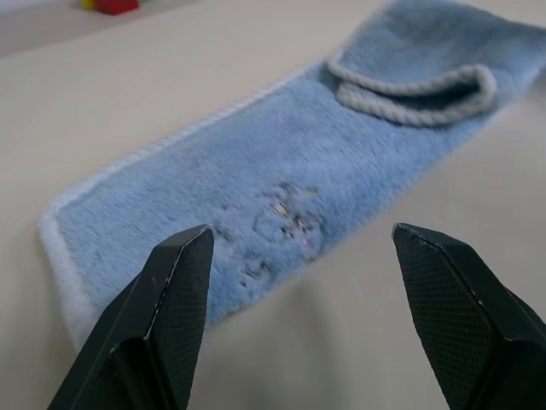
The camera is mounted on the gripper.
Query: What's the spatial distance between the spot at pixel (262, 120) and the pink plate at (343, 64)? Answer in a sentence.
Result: No pink plate in view, so I can't say.
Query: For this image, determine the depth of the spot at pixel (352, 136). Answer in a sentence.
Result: That's 18.0 cm.
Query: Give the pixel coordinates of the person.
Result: I don't see any person in this image.
